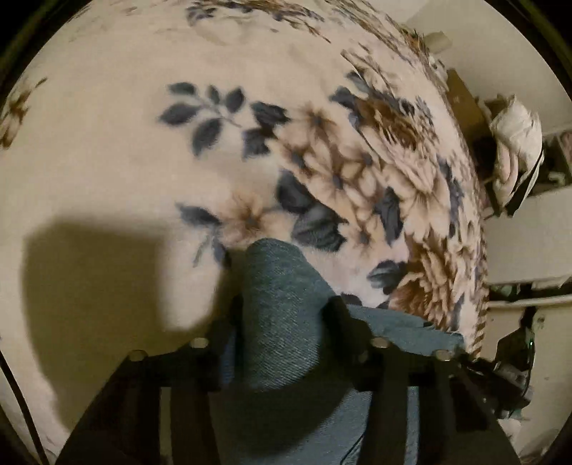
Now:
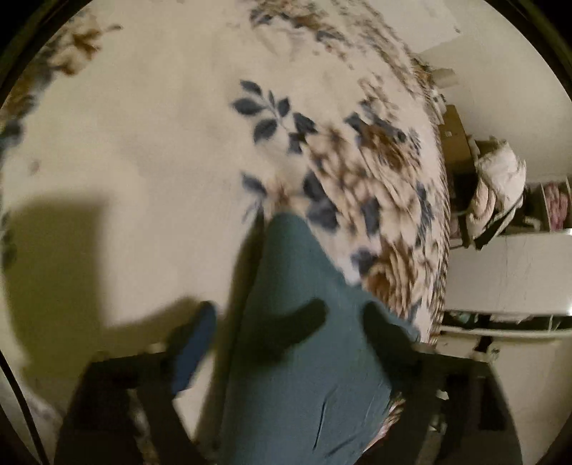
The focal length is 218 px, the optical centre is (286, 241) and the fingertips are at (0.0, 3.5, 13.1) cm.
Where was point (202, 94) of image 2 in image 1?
[119, 119]
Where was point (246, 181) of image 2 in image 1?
[187, 214]
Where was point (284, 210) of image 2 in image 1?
[257, 237]
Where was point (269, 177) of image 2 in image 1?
[222, 199]
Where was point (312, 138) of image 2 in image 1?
[283, 129]
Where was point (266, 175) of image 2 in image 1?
[217, 197]
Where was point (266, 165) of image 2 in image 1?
[216, 181]
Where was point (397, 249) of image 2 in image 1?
[429, 246]
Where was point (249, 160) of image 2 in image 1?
[189, 181]
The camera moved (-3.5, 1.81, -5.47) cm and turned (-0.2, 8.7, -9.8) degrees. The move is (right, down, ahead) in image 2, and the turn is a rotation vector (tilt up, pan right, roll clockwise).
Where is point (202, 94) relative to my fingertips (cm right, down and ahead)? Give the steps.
In image 1: (119, 119)
Lens distortion: too large to triangulate
Depth ~ 13.0 cm
Right of the camera ~ -6.5 cm
Down from the camera ~ -11.3 cm
Offset = (right, down, depth) - fingertips = (-6.5, -11.3, 13.0) - (0.0, 3.5, 13.1) = (-6.5, -14.8, -0.1) cm
Between the fingers? no
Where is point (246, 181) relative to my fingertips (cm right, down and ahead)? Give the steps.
In image 1: (187, 214)
Lens distortion: small
Without the rotation = (187, 214) rotated by (0.2, -8.7, 9.8) degrees = (151, 190)
Parallax in x = 151 - 246 = -95 px
Pixels from centre = 151 - 286 = -135 px
Depth = (focal length * move right - pixels from centre * move ahead) / parallax = (218 * (-3.5) - (-135) * (-5.47)) / (-95) = (-763 - 738.45) / (-95) = -1501.45 / (-95) = 15.8 cm
Right of the camera ~ -3.0 cm
Down from the camera ~ -4.5 cm
Offset = (right, down, depth) - fingertips = (-3.0, -4.5, 15.8) - (0.0, 3.5, 13.1) = (-3.0, -8.0, 2.7) cm
Between the fingers? no
